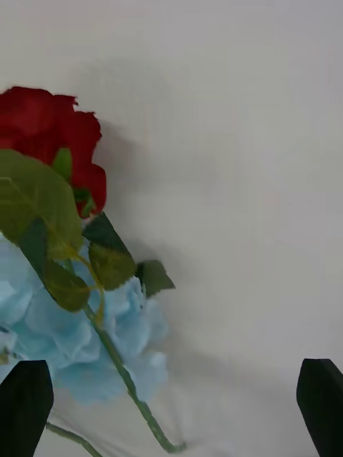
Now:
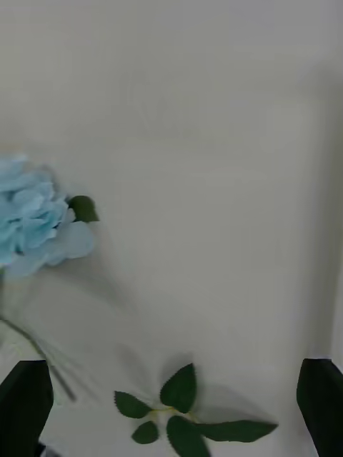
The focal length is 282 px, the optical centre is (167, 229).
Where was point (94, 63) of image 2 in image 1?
[155, 74]
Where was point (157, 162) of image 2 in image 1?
[268, 215]
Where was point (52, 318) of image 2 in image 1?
[112, 415]
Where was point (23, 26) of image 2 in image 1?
[32, 22]
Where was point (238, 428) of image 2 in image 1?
out of view
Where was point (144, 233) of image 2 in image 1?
[250, 310]
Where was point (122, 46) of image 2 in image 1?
[201, 47]
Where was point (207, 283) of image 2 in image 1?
out of view
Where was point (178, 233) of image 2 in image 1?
[304, 311]
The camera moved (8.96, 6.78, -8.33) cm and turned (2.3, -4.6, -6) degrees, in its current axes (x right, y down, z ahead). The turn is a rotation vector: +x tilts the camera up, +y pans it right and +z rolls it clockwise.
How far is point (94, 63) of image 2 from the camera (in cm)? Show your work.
Match in image 1: (155, 74)
Lens distortion: small
Without the rotation = (155, 74) rotated by (-2.3, 4.6, 6) degrees = (193, 89)
Shift in x = 193 − 94 = 99 px
Pixels from centre = 193 − 167 = 26 px
Depth = (focal length × move right − pixels from centre × move ahead) ÷ shift = (282 × 8.96 − 26 × (-8.33)) ÷ 99 = (2526.72 − (-216.58)) ÷ 99 = 2743.3 ÷ 99 = 27.7 cm
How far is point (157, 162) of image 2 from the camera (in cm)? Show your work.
Match in image 1: (268, 215)
Lens distortion: small
Without the rotation = (268, 215) rotated by (-2.3, 4.6, 6) degrees = (295, 238)
Shift in x = 295 − 157 = 138 px
Pixels from centre = 295 − 167 = 128 px
Depth = (focal length × move right − pixels from centre × move ahead) ÷ shift = (282 × 8.96 − 128 × (-8.33)) ÷ 138 = (2526.72 − (-1066.24)) ÷ 138 = 3592.96 ÷ 138 = 26.0 cm
